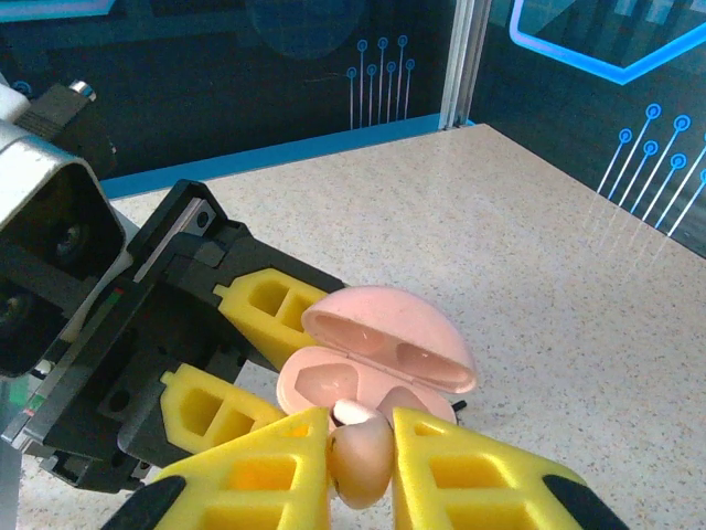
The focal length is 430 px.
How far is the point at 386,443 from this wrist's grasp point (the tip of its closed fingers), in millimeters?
10

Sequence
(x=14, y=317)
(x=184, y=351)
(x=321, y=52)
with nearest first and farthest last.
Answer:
(x=14, y=317), (x=184, y=351), (x=321, y=52)

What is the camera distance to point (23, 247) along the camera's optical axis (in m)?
0.09

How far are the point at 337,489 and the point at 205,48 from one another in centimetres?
64.2

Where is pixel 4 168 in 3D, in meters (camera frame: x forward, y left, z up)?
(0.083, 0.068, 0.020)

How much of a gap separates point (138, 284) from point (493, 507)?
11.4 cm

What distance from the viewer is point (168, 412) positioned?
11.4cm

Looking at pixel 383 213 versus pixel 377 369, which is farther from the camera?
pixel 383 213

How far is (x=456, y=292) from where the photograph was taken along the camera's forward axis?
457mm

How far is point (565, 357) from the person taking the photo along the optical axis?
397 millimetres

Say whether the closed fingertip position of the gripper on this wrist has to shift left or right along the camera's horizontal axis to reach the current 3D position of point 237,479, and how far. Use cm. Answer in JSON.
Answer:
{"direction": "left", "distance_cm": 2.0}

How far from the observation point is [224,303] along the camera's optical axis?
12.7cm

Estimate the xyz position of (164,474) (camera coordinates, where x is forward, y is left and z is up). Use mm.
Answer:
(64, 28, -31)

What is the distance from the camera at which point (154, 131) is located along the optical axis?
0.62 metres

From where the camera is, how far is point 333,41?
65.9 centimetres

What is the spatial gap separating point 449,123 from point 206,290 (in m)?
0.78

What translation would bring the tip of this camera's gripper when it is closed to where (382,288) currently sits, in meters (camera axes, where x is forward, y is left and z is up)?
(0.015, -0.005, 0.030)

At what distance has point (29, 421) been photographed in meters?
0.11

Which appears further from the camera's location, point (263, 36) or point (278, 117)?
point (278, 117)

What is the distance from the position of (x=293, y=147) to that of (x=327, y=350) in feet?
2.15

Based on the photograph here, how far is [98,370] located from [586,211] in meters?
0.60

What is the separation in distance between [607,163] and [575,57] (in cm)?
15.3

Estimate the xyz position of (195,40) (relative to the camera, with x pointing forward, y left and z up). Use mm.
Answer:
(576, 214, 308)

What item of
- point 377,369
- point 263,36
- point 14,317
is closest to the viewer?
point 14,317

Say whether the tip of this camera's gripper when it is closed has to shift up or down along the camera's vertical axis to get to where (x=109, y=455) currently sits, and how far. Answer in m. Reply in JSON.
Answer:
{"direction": "down", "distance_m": 0.021}

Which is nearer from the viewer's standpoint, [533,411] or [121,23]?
[533,411]

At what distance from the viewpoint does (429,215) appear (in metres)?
0.56
